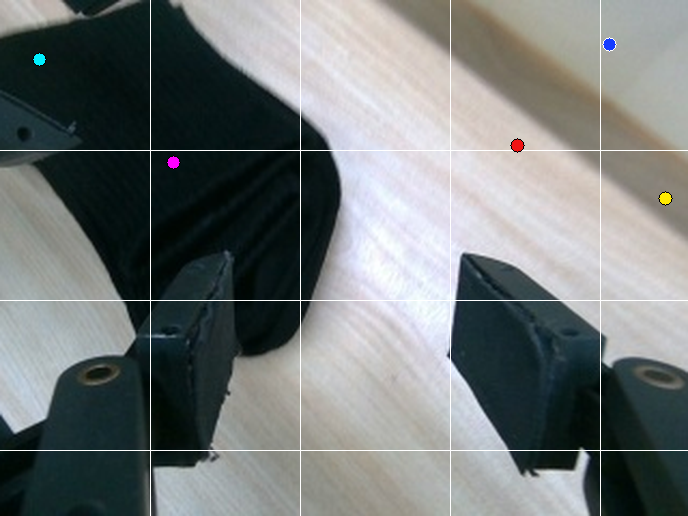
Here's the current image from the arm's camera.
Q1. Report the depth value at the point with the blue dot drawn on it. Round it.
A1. 0.15 m

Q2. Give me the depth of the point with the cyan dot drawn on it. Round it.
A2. 0.18 m

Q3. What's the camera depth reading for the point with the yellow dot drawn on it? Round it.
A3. 0.17 m

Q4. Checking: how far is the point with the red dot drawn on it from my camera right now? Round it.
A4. 0.18 m

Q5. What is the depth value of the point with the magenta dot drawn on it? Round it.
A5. 0.17 m

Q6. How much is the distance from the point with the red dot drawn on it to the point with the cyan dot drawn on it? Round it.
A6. 0.19 m

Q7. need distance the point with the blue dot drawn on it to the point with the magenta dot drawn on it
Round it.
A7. 0.15 m

